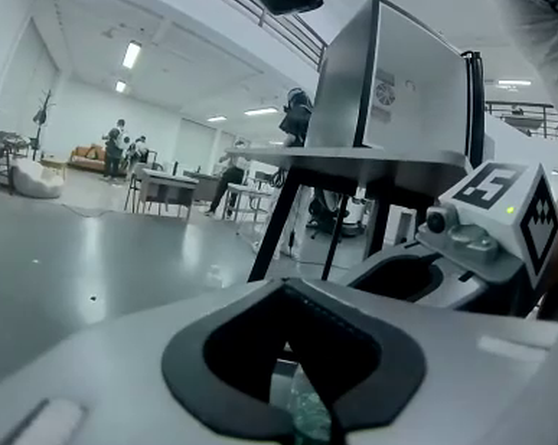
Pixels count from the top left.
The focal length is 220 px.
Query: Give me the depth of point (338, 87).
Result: 55 cm from the camera.
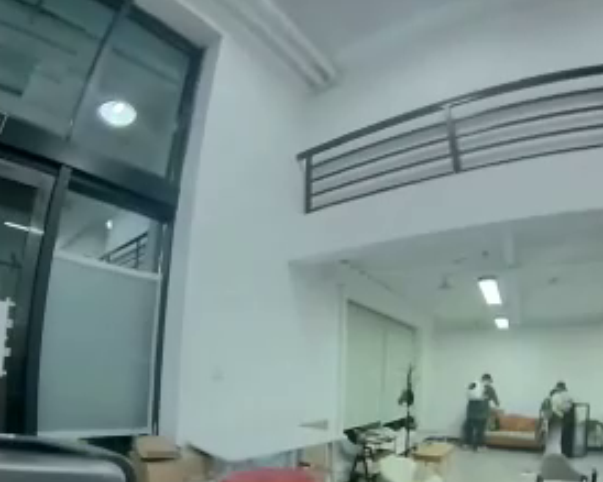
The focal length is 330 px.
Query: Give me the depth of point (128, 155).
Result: 258 cm from the camera.
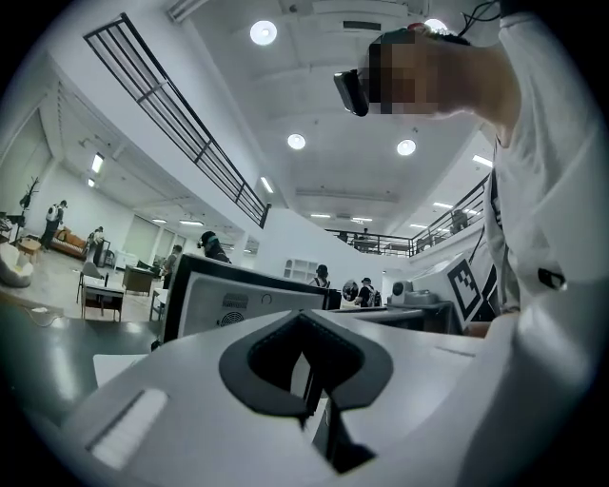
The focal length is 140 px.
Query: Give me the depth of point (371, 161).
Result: 464 cm from the camera.
